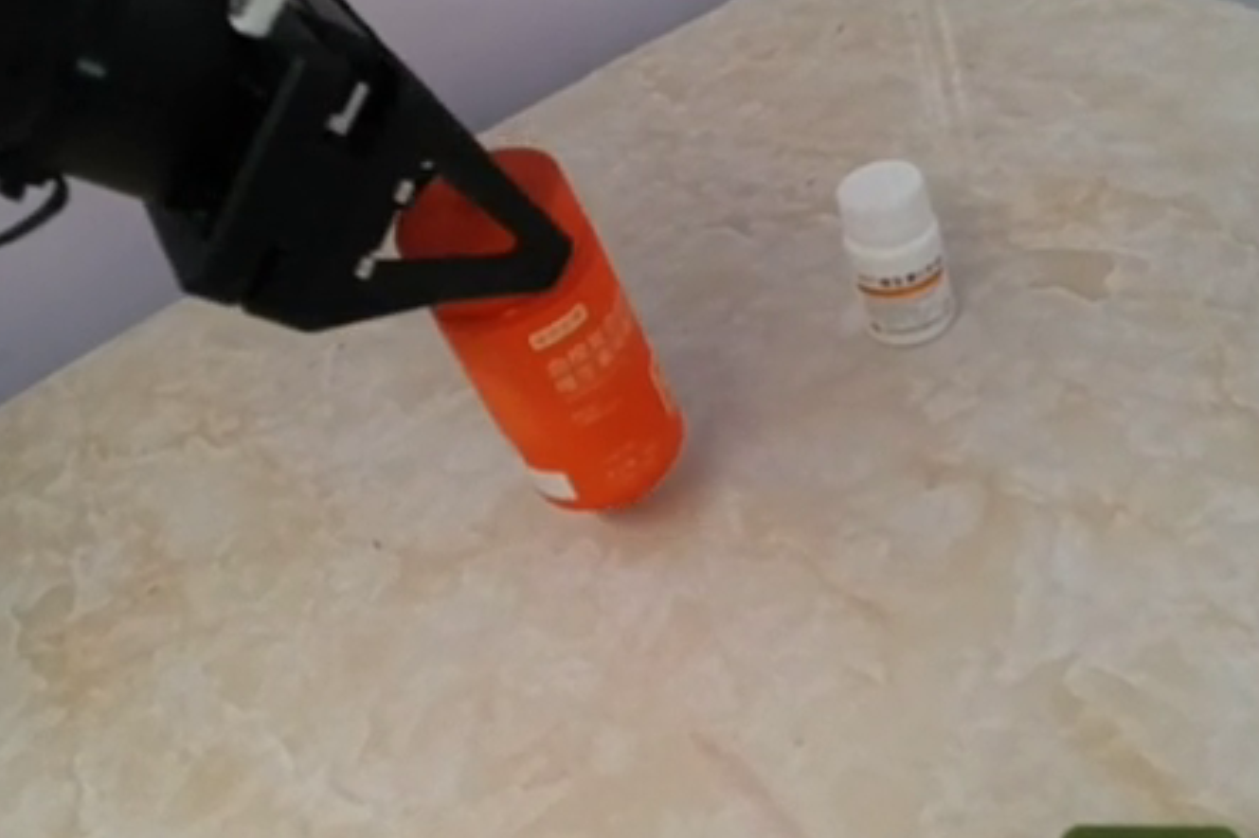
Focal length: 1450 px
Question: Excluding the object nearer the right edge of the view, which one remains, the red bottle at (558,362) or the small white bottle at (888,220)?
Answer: the red bottle

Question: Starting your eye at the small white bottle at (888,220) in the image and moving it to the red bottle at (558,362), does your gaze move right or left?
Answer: left

